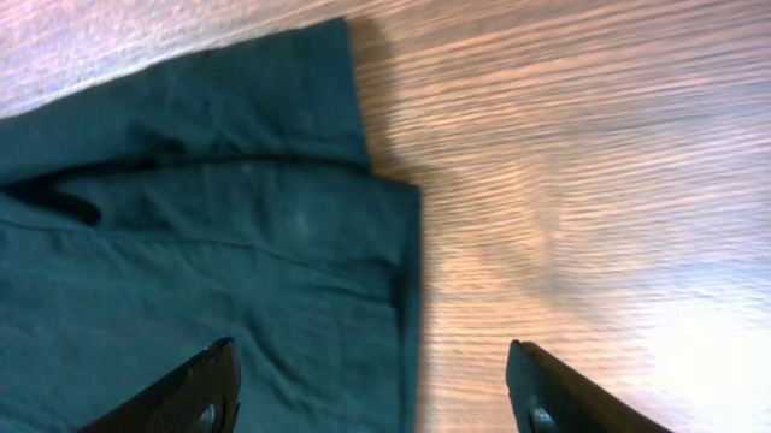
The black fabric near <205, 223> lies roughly 11.0cm from the fingertips.
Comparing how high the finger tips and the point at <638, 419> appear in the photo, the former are higher.
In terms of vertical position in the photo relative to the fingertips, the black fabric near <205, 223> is further up.
